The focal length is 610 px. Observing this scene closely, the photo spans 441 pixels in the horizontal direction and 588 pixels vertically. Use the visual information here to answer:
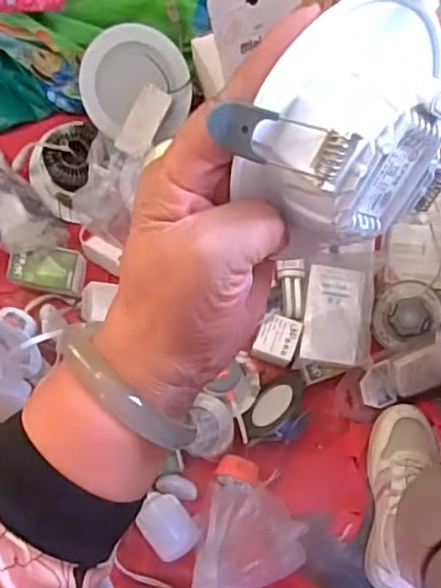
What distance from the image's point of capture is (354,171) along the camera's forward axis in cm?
23.3

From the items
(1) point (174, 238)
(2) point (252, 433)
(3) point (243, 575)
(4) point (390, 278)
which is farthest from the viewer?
(4) point (390, 278)

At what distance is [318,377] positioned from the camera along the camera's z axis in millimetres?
762

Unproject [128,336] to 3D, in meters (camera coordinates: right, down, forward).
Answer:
(-0.036, 0.018, 0.245)

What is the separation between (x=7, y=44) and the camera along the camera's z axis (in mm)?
822

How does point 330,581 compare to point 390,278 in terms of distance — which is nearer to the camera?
point 330,581

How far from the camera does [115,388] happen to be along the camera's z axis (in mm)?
259

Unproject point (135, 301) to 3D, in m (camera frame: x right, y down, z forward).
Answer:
(-0.032, 0.004, 0.240)

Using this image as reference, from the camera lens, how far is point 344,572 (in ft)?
2.471

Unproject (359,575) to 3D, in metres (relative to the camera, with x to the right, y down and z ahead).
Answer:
(0.187, 0.378, 0.754)

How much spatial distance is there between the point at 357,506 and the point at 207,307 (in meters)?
0.633

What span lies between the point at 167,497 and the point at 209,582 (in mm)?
115

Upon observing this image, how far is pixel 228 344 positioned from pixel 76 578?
0.431 ft

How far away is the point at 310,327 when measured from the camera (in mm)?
741

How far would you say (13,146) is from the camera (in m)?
0.864

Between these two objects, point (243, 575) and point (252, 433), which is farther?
point (252, 433)

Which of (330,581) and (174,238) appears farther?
(330,581)

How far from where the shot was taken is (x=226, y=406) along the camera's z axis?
29.51 inches

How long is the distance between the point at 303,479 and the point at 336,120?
2.038 ft

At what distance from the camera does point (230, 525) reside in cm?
68.4

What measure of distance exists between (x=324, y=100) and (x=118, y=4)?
2.177 feet

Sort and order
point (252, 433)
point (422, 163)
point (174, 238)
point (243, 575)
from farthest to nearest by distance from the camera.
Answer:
point (252, 433)
point (243, 575)
point (422, 163)
point (174, 238)

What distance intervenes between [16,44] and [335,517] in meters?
0.717
